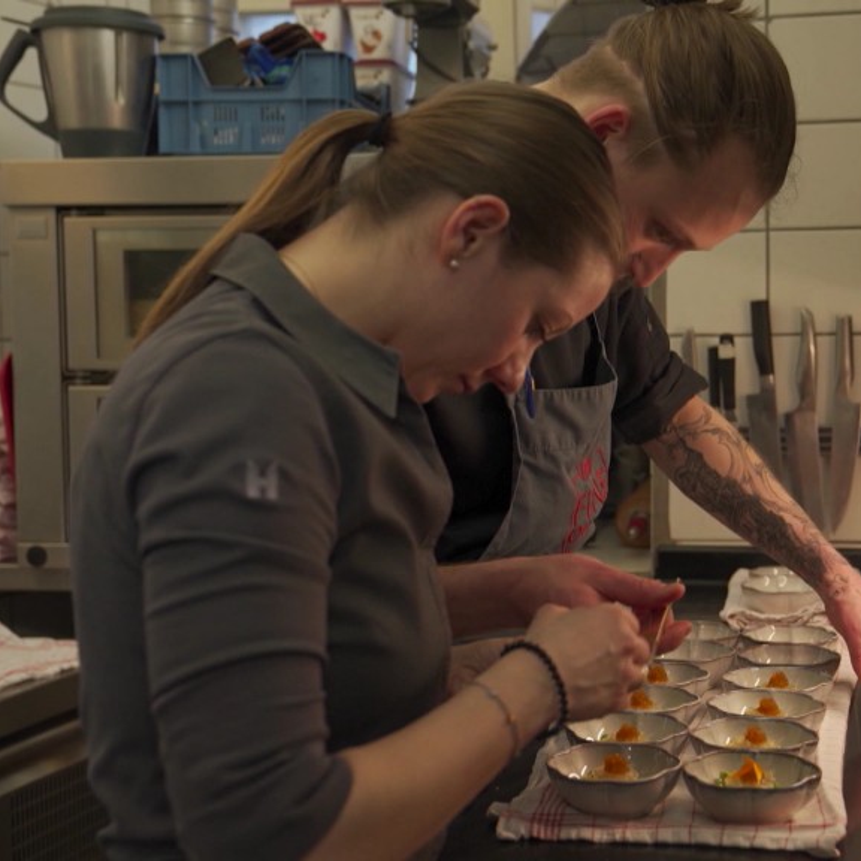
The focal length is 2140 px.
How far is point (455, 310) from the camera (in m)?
1.971
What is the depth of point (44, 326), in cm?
341.1
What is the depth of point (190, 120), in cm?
345.9
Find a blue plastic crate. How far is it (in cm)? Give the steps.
Position in the image: (247, 106)
Opposite edges: (157, 118), (355, 88)
Size in the image = sqrt((355 - 157)^2 + (118 - 88)^2) = 200 px
Real size ≈ 32.3 cm
Depth = focal length * real size / size in the image = 2140 * 32.3 / 200 = 345.6 cm
